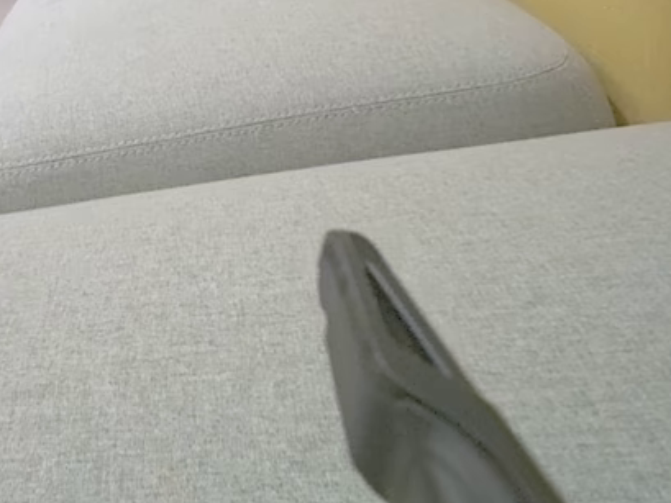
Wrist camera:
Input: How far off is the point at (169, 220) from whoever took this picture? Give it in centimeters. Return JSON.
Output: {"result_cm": 39.3}
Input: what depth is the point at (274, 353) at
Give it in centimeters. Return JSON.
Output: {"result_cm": 28.6}
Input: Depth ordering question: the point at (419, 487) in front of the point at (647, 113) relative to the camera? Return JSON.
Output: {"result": true}
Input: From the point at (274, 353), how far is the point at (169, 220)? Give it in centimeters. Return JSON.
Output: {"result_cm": 13.3}
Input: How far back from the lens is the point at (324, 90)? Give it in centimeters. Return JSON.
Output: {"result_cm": 62.1}
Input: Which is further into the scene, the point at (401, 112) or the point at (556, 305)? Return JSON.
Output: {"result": "point at (401, 112)"}
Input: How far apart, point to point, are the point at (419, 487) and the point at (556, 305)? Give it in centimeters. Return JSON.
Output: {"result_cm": 23.9}
